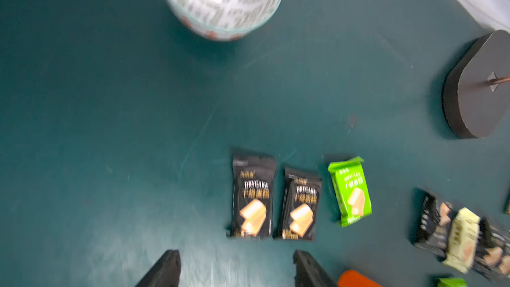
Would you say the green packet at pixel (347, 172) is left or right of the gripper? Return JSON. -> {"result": "right"}
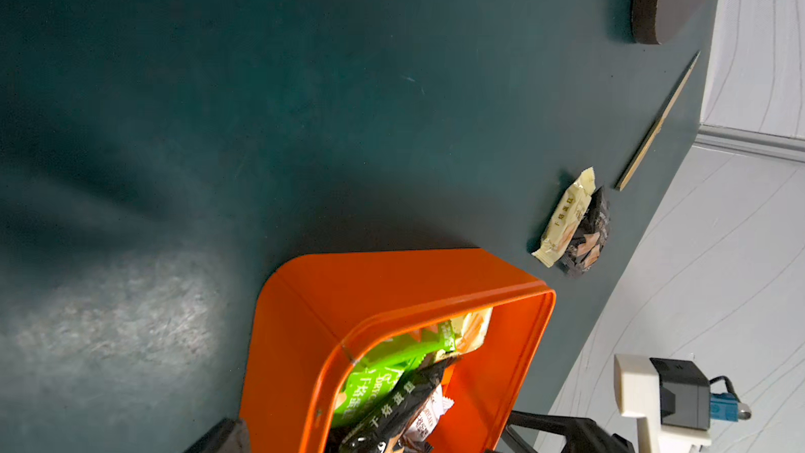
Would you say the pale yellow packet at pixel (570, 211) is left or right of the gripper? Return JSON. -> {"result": "right"}
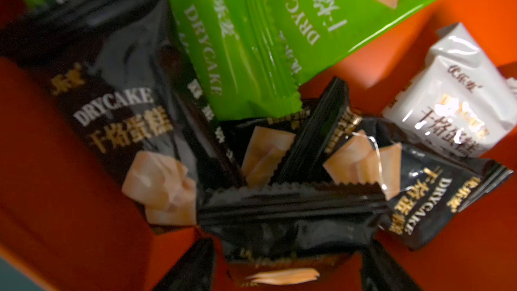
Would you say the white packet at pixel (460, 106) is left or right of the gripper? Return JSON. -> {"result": "right"}
